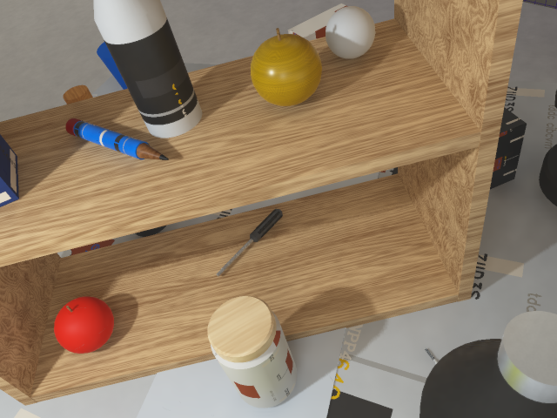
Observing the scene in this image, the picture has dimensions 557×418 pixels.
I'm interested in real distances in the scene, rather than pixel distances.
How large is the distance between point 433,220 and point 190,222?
1.139 feet

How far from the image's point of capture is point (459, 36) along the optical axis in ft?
1.179

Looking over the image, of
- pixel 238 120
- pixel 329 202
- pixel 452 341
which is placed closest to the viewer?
pixel 238 120

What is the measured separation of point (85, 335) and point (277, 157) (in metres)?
0.314

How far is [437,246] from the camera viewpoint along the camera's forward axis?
561 millimetres

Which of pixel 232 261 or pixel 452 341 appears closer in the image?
pixel 452 341

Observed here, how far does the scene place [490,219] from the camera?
23.75 inches

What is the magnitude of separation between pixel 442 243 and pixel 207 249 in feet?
0.985

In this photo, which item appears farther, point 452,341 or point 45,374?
point 45,374

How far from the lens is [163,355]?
1.787 feet

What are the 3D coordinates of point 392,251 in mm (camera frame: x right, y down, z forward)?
(139, 52, 581)

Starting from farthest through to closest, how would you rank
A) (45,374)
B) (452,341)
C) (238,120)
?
(45,374)
(452,341)
(238,120)

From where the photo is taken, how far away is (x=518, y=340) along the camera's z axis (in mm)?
181

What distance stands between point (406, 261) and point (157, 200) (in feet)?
1.046

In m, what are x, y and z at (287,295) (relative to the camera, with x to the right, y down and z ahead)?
(0.011, 0.103, 0.567)

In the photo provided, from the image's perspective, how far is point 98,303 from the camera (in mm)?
553

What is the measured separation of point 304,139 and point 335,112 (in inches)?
1.65

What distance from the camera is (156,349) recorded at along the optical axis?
1.811 feet

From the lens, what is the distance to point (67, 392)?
547 millimetres

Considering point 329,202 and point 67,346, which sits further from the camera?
point 329,202

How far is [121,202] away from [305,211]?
1.026 ft

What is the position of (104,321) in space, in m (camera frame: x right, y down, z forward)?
(-0.199, 0.129, 0.544)

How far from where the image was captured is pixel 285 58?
1.282 feet
